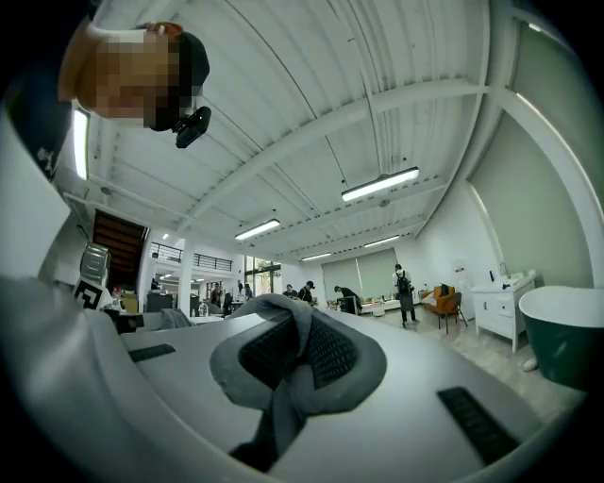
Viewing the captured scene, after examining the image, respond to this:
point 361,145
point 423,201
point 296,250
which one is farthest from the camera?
point 296,250

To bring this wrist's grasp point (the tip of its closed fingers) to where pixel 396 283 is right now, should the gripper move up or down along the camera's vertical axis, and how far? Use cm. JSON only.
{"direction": "down", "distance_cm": 121.4}

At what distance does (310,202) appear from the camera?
107.10 inches

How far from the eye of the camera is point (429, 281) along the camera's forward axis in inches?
156.79

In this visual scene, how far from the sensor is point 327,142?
5.122 feet

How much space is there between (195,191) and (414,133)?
3404 millimetres

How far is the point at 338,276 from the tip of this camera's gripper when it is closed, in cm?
577.7

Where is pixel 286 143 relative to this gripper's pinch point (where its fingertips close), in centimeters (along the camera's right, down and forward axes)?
(-16.5, -105.3, 127.8)

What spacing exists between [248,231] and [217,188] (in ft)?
3.749

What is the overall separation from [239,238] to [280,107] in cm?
264.3

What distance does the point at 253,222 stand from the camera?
3246 mm

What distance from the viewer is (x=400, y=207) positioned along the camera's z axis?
312.9cm

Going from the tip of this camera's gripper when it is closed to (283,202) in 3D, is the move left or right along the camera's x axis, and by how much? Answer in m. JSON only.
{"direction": "left", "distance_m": 0.348}

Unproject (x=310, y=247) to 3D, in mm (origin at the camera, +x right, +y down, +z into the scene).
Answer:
(312, 415, 5114)

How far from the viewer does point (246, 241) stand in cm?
423.9

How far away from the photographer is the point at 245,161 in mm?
1702

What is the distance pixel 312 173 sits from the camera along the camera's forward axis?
2031mm

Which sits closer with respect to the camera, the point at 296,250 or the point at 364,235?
the point at 364,235

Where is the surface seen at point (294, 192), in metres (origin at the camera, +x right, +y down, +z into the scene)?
(-0.129, -0.753, 2.419)

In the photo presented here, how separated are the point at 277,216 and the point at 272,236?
0.887 metres

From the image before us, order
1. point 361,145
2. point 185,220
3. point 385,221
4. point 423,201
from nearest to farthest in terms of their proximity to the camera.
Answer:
point 361,145 → point 185,220 → point 423,201 → point 385,221

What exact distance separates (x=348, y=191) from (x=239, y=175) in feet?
5.024

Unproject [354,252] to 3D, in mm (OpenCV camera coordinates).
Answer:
(2022, 631, 5336)

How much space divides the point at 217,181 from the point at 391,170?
277.6 centimetres

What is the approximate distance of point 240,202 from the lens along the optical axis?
249.1cm

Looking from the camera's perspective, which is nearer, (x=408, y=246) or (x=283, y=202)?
(x=283, y=202)

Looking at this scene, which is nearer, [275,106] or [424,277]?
[275,106]
